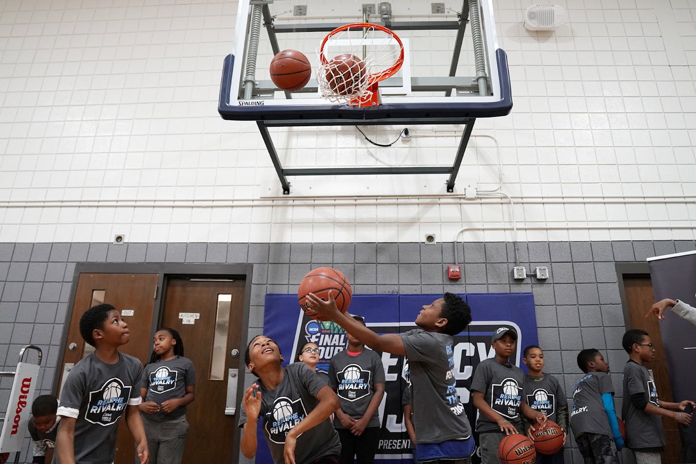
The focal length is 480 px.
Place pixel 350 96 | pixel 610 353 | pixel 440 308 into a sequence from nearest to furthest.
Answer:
pixel 440 308 < pixel 350 96 < pixel 610 353

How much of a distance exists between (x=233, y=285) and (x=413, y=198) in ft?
7.60

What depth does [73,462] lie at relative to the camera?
8.65ft

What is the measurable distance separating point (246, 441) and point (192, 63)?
208 inches

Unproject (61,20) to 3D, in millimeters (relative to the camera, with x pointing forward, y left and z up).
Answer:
(6691, 4003, 2956)

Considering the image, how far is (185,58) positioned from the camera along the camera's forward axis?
6.39m

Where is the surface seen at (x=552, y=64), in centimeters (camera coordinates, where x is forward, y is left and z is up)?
(618, -263, 215)

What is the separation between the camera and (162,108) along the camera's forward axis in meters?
6.17

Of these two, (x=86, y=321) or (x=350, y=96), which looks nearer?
(x=86, y=321)

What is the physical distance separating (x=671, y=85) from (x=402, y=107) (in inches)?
174

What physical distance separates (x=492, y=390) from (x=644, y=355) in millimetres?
1529

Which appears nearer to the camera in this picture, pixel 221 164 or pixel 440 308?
pixel 440 308

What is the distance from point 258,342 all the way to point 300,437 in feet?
1.96

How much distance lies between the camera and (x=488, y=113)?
377 centimetres

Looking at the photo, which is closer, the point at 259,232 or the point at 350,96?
the point at 350,96

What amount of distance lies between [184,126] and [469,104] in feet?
12.5

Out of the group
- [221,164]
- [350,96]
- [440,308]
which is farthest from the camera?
[221,164]

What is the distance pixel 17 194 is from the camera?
588 cm

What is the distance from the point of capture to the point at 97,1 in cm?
677

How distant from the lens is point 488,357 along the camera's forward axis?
16.2ft

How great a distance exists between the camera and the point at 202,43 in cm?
645

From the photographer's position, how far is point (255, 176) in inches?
229

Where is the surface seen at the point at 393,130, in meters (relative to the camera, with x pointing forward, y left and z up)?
(5.97, -0.57, 1.26)
